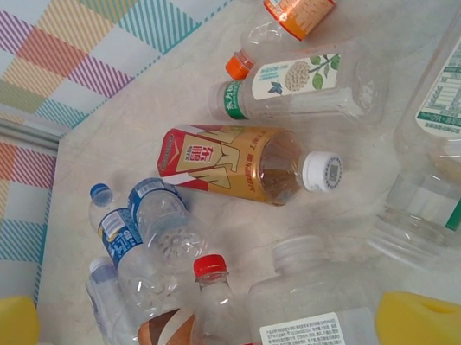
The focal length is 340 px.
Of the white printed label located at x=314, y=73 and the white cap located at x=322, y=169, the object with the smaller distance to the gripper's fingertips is the white cap.
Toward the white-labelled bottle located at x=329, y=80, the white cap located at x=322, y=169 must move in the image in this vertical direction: up.
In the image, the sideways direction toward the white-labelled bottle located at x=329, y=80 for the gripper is right.
